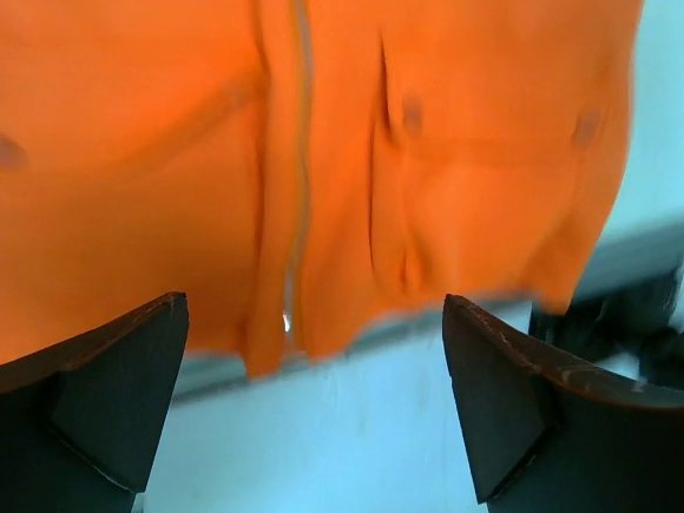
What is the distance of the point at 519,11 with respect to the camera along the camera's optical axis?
0.979ft

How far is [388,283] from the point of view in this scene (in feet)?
1.135

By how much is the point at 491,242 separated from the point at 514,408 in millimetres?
283

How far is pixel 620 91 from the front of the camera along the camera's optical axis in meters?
0.348

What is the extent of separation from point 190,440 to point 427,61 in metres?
0.334

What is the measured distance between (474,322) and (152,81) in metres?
0.231

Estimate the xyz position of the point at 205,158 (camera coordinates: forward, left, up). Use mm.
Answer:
(285, 85, 61)

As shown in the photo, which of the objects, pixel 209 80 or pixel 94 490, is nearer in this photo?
pixel 94 490

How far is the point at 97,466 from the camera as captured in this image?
9.3cm

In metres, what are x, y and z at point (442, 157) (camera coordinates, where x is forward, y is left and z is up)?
(0.321, -0.069, 0.068)

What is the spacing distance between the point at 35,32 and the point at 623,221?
0.514 metres

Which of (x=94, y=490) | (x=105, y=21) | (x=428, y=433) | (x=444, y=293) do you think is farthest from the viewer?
(x=428, y=433)

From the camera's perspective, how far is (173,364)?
0.446 feet

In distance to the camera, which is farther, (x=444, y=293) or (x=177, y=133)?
(x=444, y=293)

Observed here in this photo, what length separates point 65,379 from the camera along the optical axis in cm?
8.2

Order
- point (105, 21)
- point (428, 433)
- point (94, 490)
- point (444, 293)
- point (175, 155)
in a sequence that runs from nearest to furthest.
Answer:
point (94, 490) → point (105, 21) → point (175, 155) → point (444, 293) → point (428, 433)

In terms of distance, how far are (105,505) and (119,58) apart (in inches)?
9.16

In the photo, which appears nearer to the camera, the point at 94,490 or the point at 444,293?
the point at 94,490

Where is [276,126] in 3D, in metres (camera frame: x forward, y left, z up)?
(0.281, 0.040, 0.079)

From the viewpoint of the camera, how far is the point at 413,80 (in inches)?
11.65

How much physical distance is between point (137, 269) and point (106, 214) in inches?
1.52

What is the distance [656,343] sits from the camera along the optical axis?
436mm

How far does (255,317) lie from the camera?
318mm
